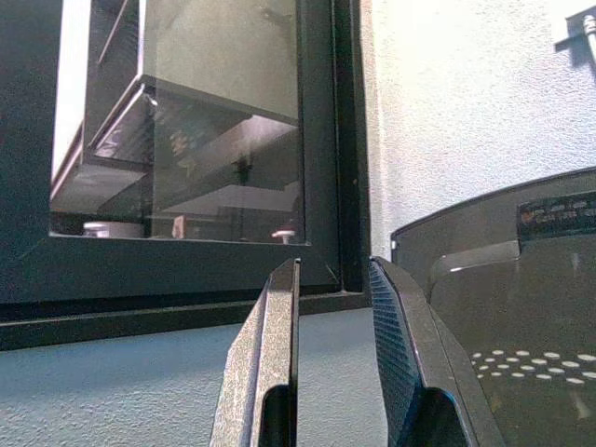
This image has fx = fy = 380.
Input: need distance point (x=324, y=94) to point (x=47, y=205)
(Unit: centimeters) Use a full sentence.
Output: A string stretched from point (x=324, y=94) to point (x=47, y=205) would measure 44.8 centimeters.
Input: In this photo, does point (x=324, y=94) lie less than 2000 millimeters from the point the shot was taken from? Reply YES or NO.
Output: YES.
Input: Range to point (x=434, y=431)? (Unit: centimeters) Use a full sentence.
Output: The z-distance from the camera to point (x=434, y=431) is 6.9 centimeters.
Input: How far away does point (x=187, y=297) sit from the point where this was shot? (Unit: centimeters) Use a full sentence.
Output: Looking through the camera, point (x=187, y=297) is about 44.4 centimeters away.
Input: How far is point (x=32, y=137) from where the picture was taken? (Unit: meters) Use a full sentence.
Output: Measured from the camera, point (x=32, y=137) is 0.349 meters away.
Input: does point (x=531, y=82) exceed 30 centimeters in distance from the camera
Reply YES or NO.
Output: YES.
